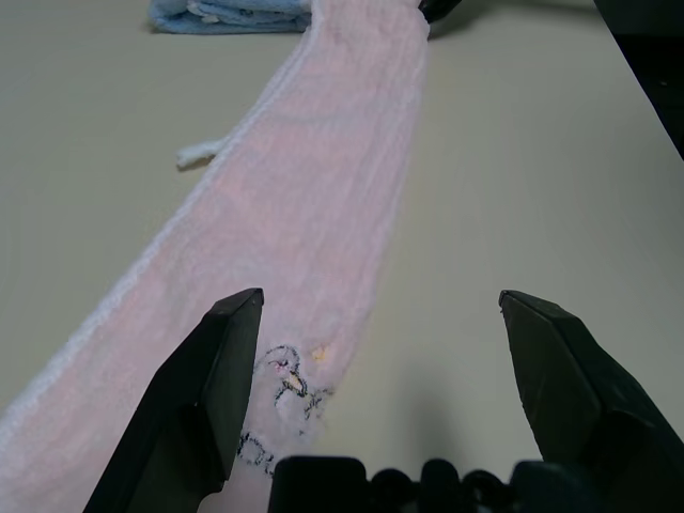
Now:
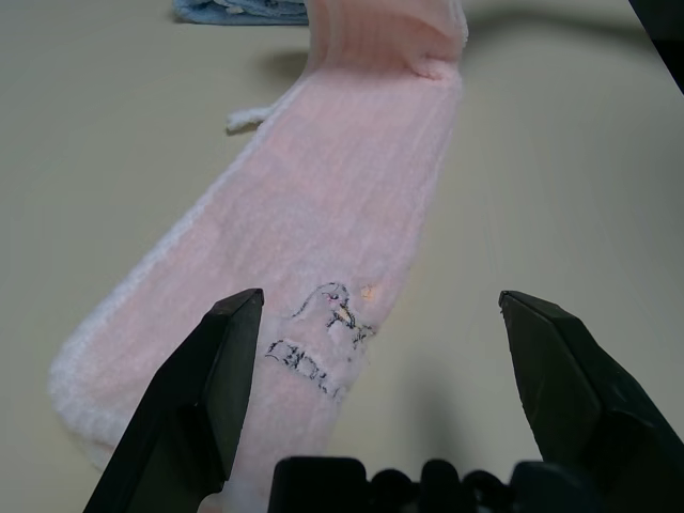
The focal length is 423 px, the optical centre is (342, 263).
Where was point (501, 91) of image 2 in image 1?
[463, 112]
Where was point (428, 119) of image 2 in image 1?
[387, 147]
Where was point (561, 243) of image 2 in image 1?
[523, 281]
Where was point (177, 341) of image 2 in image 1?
[116, 421]
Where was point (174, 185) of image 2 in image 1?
[120, 232]
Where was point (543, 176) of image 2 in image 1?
[505, 207]
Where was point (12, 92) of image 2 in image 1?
out of view
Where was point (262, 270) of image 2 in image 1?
hidden
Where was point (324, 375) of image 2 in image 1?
[271, 458]
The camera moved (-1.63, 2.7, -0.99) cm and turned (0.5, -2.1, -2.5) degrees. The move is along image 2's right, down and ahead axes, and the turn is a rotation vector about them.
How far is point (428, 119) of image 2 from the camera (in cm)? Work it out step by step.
In image 1: (387, 147)
Lens distortion: small
Corrected for the turn = (387, 147) rotated by (-0.5, 2.1, 2.5) degrees = (408, 153)
Disparity in y = 153 - 119 = 34 px
Pixels from centre = 153 - 263 = -110 px
Depth = (focal length · move down - pixels from centre · move ahead) / disparity = (423 · 2.7 - (-110) · (-0.99)) / 34 = (1142.1 - 108.9) / 34 = 1033.2 / 34 = 30.4 cm
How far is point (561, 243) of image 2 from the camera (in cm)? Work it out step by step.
In image 1: (523, 281)
Lens distortion: small
Corrected for the turn = (523, 281) rotated by (-0.5, 2.1, 2.5) degrees = (541, 293)
Disparity in y = 293 - 243 = 50 px
Pixels from centre = 293 - 263 = 30 px
Depth = (focal length · move down - pixels from centre · move ahead) / disparity = (423 · 2.7 - 30 · (-0.99)) / 50 = (1142.1 - (-29.7)) / 50 = 1171.8 / 50 = 23.4 cm
